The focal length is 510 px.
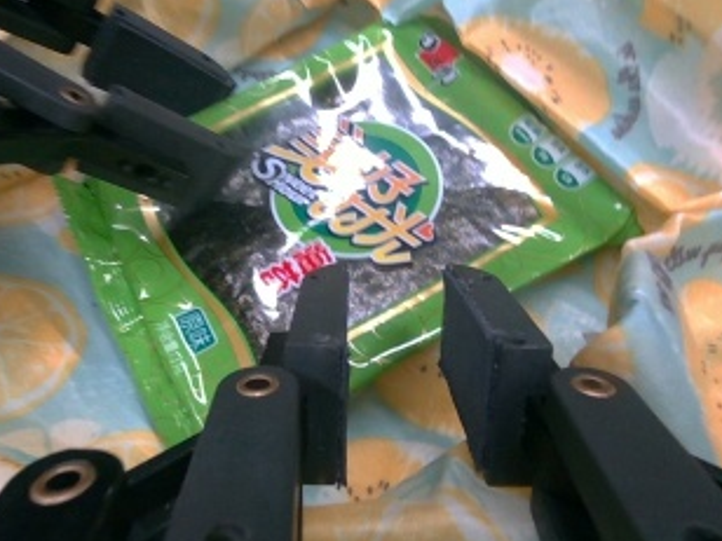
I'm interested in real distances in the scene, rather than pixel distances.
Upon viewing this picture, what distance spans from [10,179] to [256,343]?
0.12 meters

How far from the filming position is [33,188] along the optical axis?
0.566ft

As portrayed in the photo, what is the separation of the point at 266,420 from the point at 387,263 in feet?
0.28

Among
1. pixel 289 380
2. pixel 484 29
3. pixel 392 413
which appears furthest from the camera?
pixel 484 29

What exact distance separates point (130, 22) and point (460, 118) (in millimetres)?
102

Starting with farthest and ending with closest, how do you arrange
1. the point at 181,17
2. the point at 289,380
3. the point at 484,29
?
the point at 181,17 → the point at 484,29 → the point at 289,380

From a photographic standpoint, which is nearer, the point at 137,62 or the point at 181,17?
the point at 137,62

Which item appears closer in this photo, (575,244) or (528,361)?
(528,361)

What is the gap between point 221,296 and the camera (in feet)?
0.47

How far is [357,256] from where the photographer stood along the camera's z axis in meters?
0.14

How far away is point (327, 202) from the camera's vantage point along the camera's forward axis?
0.496ft

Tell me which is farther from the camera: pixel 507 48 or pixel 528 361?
pixel 507 48

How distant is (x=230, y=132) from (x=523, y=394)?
0.12 m

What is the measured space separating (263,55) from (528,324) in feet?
0.49

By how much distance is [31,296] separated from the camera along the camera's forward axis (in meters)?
0.15

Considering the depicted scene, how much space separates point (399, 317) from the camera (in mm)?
137

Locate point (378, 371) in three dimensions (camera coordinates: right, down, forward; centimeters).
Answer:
(0.5, 2.6, 13.3)

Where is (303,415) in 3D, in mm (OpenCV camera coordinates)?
(-8, 20, 71)

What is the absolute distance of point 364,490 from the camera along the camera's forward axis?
0.418 feet

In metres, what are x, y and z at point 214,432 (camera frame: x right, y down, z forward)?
(-0.017, 0.019, 0.060)

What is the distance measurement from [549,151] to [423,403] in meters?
0.08

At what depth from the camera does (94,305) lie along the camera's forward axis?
15.4 centimetres

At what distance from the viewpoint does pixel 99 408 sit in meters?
0.14
